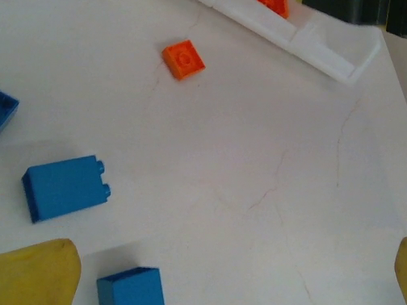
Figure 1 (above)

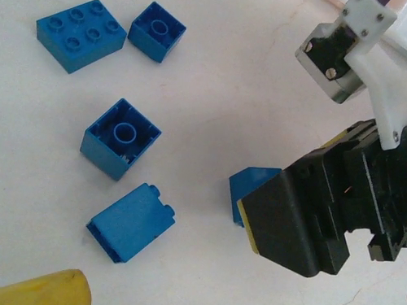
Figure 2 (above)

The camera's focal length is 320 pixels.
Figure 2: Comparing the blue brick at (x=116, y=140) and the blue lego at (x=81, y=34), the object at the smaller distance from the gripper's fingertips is the blue brick.
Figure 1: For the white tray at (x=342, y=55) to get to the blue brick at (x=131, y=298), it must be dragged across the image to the left.
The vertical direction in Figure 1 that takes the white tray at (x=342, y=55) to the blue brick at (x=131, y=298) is down.
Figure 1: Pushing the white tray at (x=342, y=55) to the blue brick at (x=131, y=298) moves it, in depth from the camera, closer
